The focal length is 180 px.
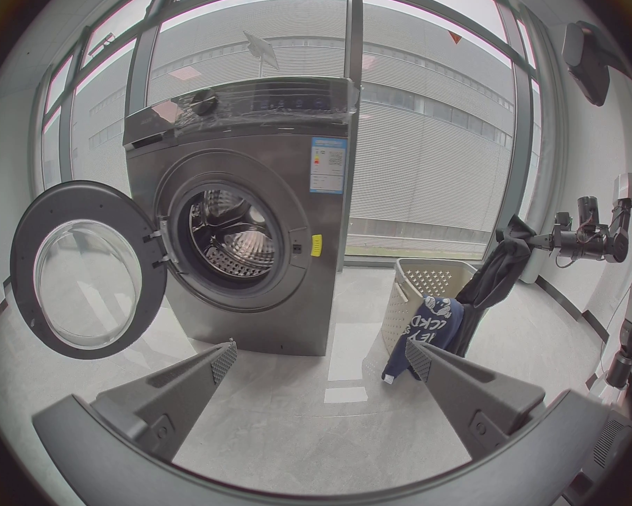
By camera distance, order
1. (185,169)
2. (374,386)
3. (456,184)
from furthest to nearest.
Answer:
(456,184) → (374,386) → (185,169)

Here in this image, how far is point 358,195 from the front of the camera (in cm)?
113.2

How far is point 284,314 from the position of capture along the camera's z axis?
1.709ft

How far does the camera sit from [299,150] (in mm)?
322

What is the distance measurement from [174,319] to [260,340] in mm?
513

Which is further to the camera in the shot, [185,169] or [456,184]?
[456,184]

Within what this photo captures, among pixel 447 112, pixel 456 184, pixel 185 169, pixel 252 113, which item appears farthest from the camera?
pixel 456 184

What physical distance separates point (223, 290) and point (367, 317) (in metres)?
0.67

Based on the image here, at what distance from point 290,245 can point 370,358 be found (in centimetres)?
56.1

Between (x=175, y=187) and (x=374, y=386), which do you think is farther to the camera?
(x=374, y=386)

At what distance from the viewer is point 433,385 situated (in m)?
0.07

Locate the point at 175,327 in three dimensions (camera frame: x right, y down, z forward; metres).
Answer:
(-0.657, 0.351, 0.677)

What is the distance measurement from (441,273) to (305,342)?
627mm

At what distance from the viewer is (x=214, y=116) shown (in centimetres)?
28.0

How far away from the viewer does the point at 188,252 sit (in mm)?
467

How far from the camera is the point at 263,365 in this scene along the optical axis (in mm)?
595

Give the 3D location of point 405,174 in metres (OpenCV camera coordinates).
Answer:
(0.593, -0.517, 1.059)

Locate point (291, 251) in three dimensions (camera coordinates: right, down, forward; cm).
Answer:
(-6.0, -0.3, 43.3)

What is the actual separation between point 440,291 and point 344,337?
0.49 m

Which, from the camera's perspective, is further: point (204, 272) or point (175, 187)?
point (204, 272)

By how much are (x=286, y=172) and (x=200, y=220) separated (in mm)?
563

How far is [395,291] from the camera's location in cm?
62.8

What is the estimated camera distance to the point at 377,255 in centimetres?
131.7
